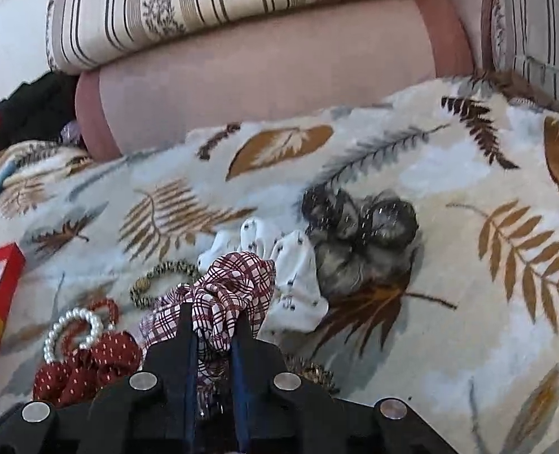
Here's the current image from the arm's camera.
the spot at (289, 58) distance from viewpoint: 0.534 m
the spot at (405, 80) vs the spot at (63, 269) closest: The spot at (63, 269)
Euclidean distance the spot at (289, 58) to the spot at (131, 28): 0.271 m
d(the spot at (428, 261), the spot at (63, 269)): 0.364 m
nearer of the spot at (34, 340) and the spot at (131, 28): The spot at (34, 340)
the spot at (29, 362) distance to camera: 0.232 m
sensor-to-spot at (428, 261) distance: 0.257 m
